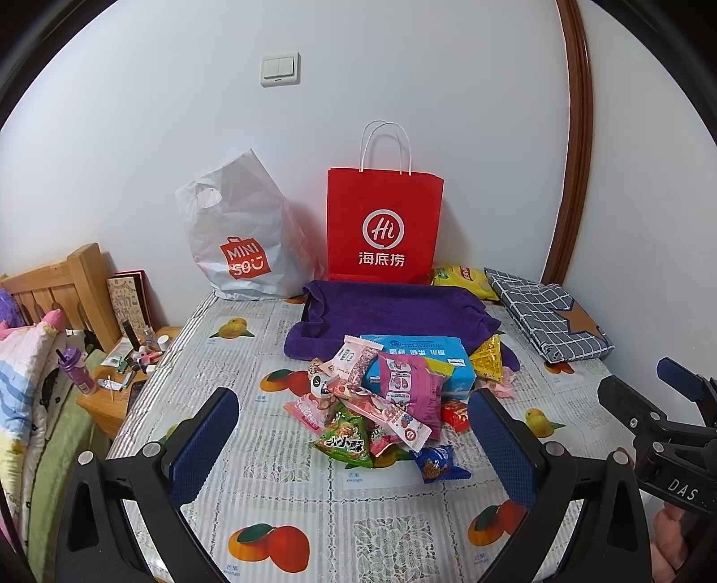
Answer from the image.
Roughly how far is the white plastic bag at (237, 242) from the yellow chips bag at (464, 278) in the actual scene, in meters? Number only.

0.512

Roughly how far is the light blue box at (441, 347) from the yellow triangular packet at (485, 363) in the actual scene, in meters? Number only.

0.075

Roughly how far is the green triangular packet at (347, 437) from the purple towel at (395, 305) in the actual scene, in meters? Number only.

0.349

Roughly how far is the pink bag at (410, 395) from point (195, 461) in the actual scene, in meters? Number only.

0.253

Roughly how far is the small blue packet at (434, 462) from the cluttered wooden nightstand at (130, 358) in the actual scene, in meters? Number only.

0.810

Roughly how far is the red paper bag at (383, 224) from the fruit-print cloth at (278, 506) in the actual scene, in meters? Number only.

0.502

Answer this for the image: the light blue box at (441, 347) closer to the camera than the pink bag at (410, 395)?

no

